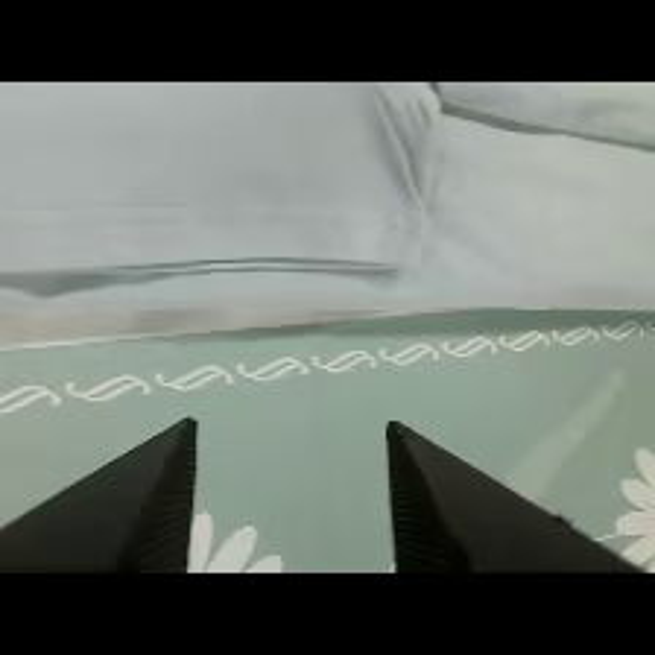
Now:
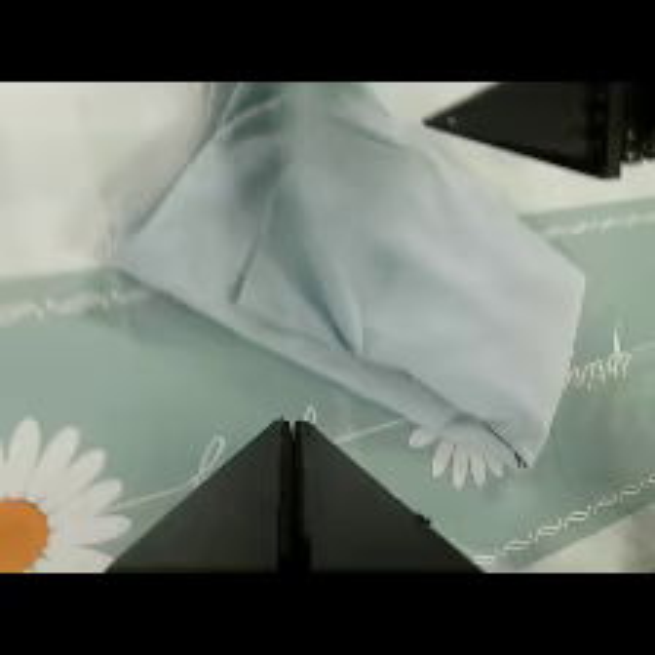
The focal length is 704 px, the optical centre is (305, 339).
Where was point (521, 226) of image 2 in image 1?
out of view
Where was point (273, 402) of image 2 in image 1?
hidden
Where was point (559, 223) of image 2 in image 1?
out of view
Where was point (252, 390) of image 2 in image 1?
hidden
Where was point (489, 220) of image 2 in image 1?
out of view
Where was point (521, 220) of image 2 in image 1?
out of view
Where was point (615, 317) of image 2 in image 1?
out of view
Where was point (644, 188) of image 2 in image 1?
out of view
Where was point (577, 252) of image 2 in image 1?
out of view
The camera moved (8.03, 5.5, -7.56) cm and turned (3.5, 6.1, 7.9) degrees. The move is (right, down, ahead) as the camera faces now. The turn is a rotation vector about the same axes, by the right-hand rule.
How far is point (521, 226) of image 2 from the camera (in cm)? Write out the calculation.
Same point in image 1: out of view, so can't triangulate
Depth ≈ 55.3 cm
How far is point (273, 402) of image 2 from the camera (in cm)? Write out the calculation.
Same point in image 1: hidden, so can't triangulate
Depth ≈ 42.6 cm
